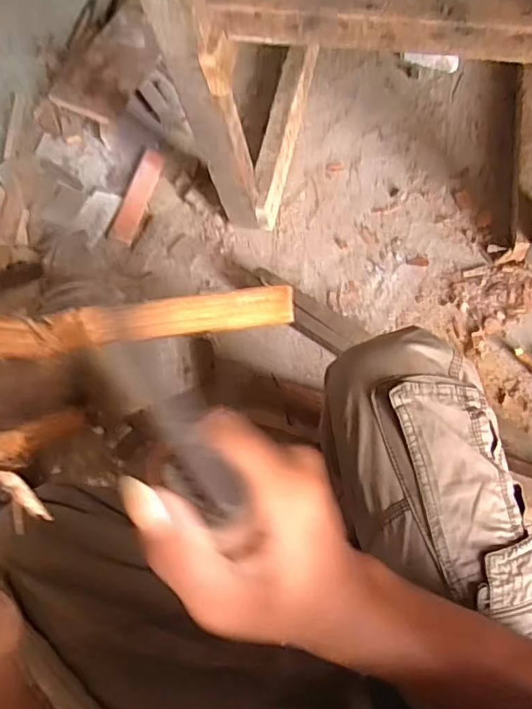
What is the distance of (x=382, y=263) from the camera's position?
95.5 cm

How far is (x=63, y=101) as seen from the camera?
111.9 centimetres

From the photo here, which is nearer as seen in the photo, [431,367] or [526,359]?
[431,367]

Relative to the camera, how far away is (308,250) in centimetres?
99.0

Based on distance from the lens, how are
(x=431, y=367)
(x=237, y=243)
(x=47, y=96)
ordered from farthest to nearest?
(x=47, y=96), (x=237, y=243), (x=431, y=367)

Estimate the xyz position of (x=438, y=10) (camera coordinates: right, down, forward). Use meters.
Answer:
(0.208, -0.390, 0.655)

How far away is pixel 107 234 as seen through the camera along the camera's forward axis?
104.3 centimetres

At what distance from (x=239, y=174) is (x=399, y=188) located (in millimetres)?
302

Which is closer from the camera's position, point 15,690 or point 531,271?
point 15,690

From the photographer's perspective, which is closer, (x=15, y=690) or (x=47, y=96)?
(x=15, y=690)

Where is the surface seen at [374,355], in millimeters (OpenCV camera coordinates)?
(98, 4, 460)

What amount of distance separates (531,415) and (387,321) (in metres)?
0.28

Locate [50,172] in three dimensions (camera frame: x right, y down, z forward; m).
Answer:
(-0.370, -0.315, 1.113)

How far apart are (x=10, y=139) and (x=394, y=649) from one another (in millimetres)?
1150

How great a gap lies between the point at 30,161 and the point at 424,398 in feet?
3.13

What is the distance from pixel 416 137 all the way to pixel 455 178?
0.404 ft

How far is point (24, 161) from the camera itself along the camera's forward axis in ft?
3.70

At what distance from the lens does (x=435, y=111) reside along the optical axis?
42.14 inches

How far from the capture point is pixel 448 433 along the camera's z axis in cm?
41.6

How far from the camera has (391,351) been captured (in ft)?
1.51

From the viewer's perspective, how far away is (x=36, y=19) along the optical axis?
3.835ft

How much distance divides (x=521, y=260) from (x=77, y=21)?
3.183 ft

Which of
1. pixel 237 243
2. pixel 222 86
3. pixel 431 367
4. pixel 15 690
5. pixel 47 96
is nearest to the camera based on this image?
pixel 15 690
